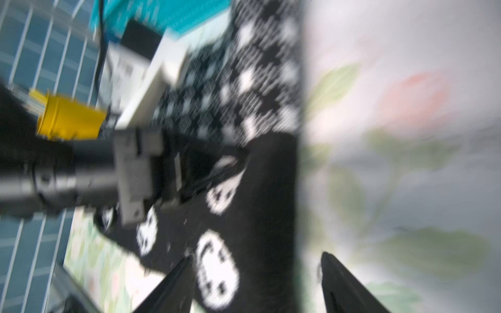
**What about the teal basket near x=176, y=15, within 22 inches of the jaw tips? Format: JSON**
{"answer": true}

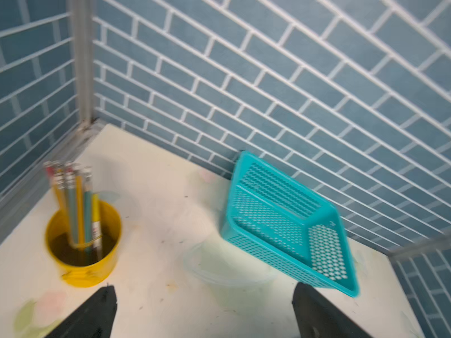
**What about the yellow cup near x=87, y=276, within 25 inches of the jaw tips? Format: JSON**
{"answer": true}

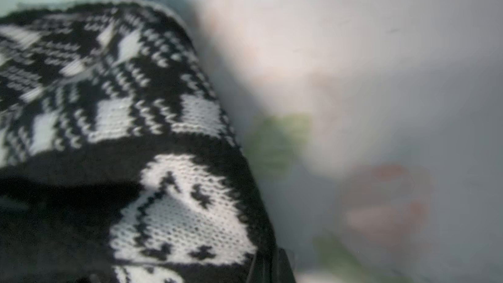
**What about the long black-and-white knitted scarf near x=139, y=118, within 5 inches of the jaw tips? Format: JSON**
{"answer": true}

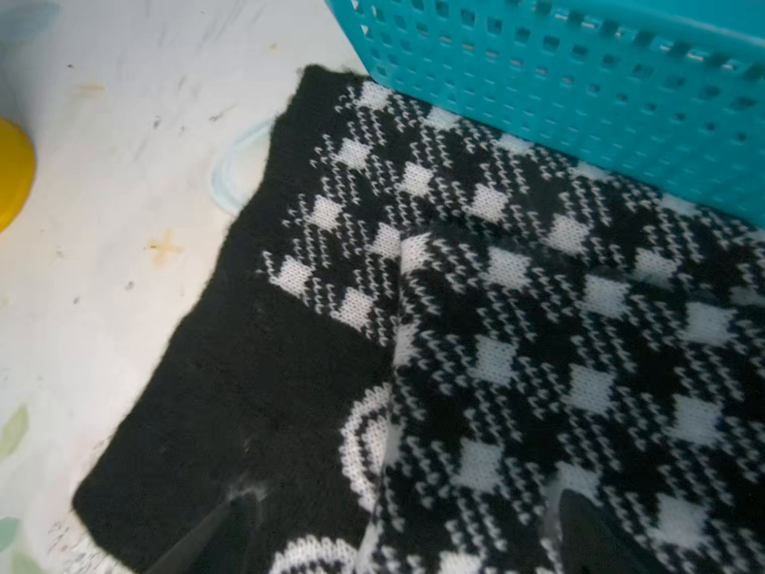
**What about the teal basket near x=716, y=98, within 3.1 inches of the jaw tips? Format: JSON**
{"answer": false}

